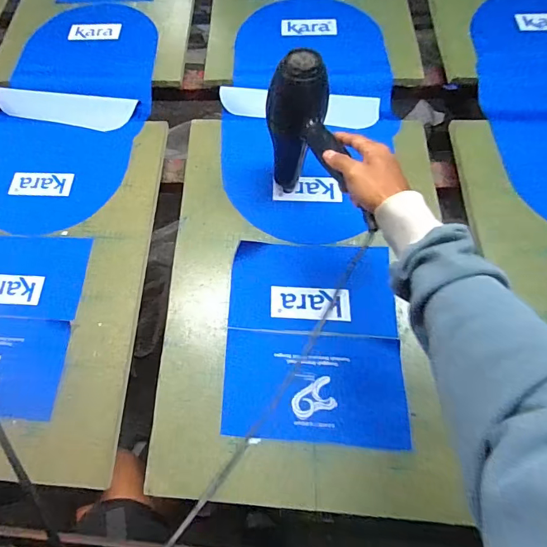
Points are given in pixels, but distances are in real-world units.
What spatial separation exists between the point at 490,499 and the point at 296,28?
0.900 metres

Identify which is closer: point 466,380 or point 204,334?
point 466,380

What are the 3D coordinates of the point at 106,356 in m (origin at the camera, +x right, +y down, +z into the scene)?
(-0.260, 0.126, 0.634)

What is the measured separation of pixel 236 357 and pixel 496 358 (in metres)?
0.363

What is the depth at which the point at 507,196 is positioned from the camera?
74.4cm

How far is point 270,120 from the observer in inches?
23.41

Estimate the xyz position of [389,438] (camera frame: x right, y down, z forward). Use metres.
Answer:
(0.148, 0.215, 0.613)

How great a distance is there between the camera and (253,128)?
0.793m

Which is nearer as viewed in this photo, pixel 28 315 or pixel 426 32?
pixel 28 315

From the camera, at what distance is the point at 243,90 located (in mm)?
811

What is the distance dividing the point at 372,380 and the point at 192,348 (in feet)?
0.864

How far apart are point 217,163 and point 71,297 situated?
0.351 m

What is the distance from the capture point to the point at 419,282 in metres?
0.438

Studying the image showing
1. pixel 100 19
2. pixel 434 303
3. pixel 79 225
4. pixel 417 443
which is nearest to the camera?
pixel 434 303

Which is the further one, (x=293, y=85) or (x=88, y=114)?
(x=88, y=114)

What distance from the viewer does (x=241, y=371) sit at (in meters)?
0.636

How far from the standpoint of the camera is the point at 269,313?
0.670m

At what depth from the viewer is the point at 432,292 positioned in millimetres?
424

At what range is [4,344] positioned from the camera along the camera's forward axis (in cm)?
63.1

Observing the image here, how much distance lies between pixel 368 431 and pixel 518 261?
1.182 ft

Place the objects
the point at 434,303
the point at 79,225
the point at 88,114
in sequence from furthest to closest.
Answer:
1. the point at 88,114
2. the point at 79,225
3. the point at 434,303

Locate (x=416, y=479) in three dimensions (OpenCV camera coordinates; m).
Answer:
(0.175, 0.257, 0.597)

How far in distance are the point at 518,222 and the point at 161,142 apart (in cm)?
62.8
